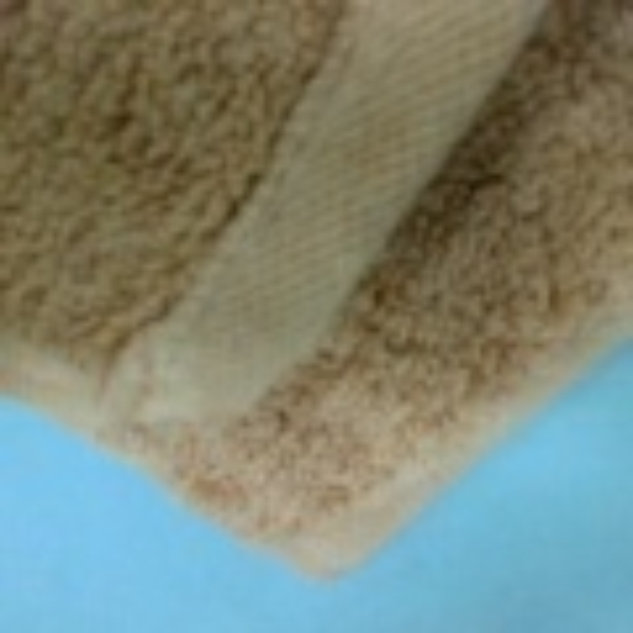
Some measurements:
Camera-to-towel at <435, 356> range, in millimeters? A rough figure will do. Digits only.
96

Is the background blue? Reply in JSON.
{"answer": "yes"}

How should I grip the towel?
Pinch it firmly near an edge or corner, since it is soft and flexible and won't be damaged by a gentle squeeze.

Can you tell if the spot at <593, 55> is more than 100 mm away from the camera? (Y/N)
N.

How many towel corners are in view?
There is one towel corner in view.

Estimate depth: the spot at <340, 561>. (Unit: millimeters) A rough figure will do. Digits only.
124

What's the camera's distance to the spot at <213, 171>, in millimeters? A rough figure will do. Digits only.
80

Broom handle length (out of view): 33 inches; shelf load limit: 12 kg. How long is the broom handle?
The broom handle is 33 inches long.

